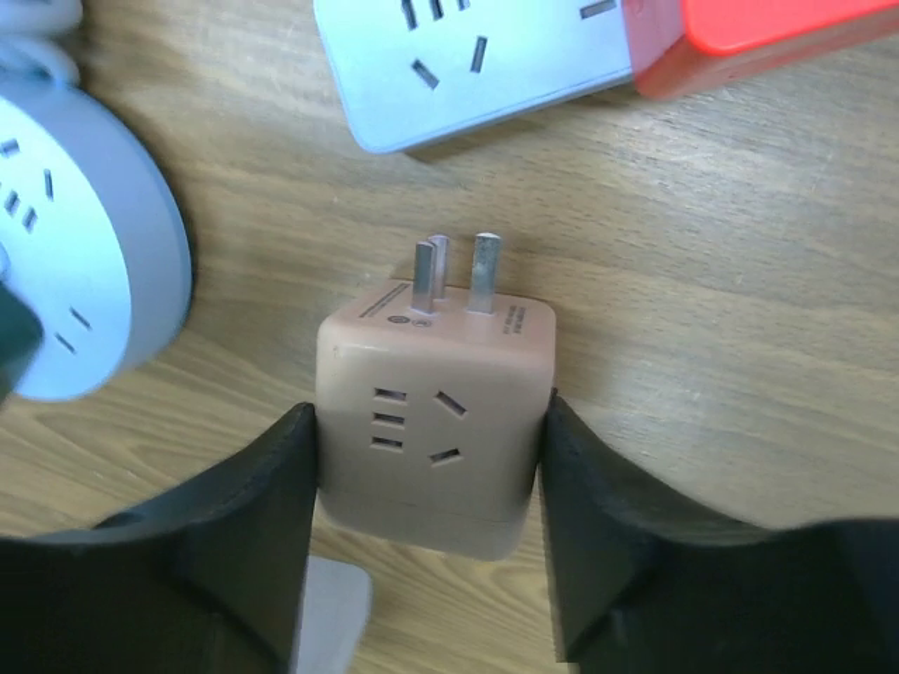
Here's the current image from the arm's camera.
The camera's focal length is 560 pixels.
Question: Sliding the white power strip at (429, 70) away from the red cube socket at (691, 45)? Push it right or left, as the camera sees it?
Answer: left

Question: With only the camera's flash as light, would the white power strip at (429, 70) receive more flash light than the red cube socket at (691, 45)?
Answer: no

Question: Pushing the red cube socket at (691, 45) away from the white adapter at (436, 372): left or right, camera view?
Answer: right

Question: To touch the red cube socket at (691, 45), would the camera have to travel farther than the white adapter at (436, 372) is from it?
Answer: no

